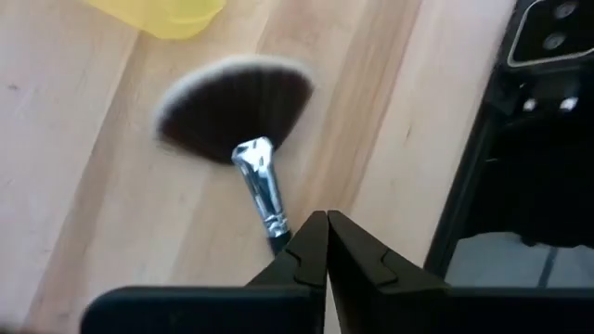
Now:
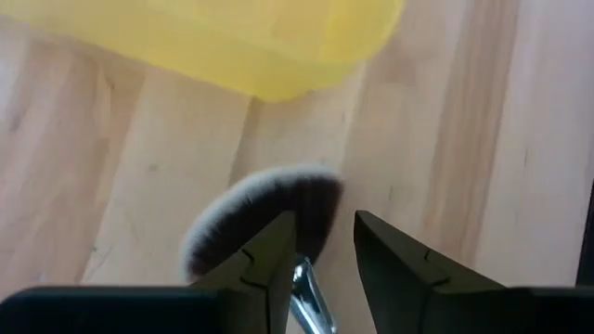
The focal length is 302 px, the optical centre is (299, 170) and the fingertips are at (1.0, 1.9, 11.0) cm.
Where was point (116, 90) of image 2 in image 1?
out of view
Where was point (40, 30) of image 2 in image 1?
out of view
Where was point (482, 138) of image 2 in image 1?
[372, 108]
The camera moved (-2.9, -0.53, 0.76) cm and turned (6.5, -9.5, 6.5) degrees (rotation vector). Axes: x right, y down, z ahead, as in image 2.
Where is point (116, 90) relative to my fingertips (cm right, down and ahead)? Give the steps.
In image 1: out of view, so can't triangulate
Depth by eye ≈ 12.2 cm
Right of the camera = (x - centre x) × depth / focal length = (116 - 299) × 12.2 / 302 = -7.4 cm
Down from the camera = (y - centre y) × depth / focal length = (90 - 170) × 12.2 / 302 = -3.2 cm
Offset = (right, down, depth) - fingertips = (-7.4, -3.2, 12.2) - (1.0, 1.9, 11.0) = (-8.4, -5.1, 1.2) cm
Would the fingertips close on that exact spot? no
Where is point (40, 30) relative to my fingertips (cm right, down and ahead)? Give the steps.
In image 1: out of view, so can't triangulate
Depth by eye ≈ 11.7 cm
Right of the camera ≈ -10.2 cm
Down from the camera ≈ -5.5 cm
Offset = (right, down, depth) - fingertips = (-10.2, -5.5, 11.7) - (1.0, 1.9, 11.0) = (-11.2, -7.4, 0.7) cm
Would the fingertips close on that exact spot? no
